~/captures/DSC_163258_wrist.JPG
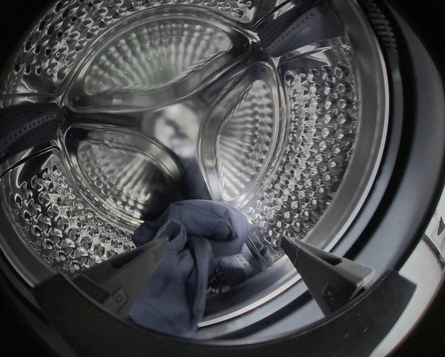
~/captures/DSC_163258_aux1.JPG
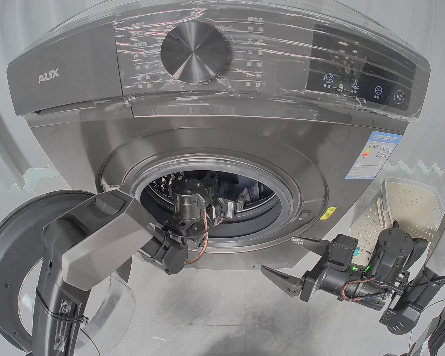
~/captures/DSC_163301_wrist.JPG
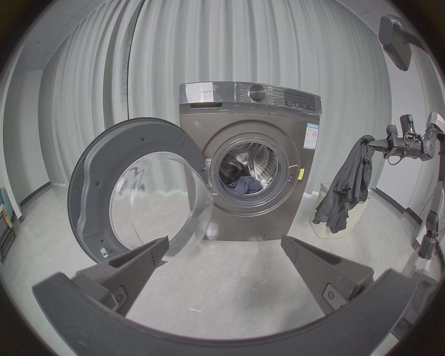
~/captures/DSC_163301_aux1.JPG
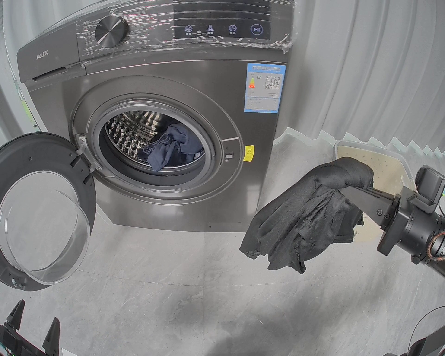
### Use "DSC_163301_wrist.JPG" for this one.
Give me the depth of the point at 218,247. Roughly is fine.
Approx. 68 centimetres

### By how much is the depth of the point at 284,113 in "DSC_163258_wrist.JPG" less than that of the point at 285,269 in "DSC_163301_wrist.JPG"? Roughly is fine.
27 centimetres

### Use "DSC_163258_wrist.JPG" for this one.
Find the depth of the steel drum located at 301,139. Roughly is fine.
Approx. 22 centimetres

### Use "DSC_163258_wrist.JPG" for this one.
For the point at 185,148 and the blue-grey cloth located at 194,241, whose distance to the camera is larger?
The point at 185,148

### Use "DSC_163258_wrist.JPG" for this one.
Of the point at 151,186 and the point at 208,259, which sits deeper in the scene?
The point at 151,186

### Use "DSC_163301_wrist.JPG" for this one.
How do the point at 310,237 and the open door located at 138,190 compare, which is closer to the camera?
The open door located at 138,190

